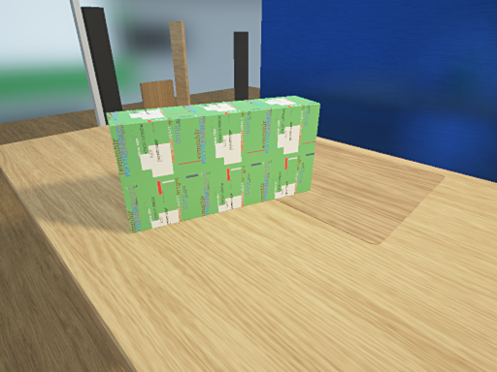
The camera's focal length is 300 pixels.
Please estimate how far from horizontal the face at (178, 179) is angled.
about 90°
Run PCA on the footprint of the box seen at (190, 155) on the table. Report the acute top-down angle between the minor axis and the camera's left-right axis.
about 64°
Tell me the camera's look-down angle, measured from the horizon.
about 27°
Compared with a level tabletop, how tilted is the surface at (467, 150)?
about 90°
